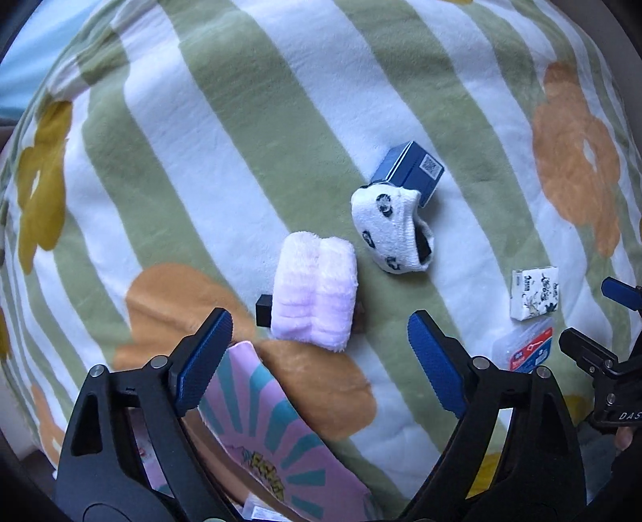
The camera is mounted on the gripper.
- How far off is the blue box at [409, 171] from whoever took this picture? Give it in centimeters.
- Estimated at 15.0 cm.
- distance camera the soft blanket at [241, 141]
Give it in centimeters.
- I'd estimate 17.0 cm.
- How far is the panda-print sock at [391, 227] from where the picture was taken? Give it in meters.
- About 0.150 m.
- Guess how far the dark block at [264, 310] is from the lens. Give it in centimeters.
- Approximately 17.4 cm.
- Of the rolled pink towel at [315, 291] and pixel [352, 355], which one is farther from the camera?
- Pixel [352, 355], by depth.
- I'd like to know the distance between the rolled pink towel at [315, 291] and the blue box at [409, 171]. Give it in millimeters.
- ~99 mm
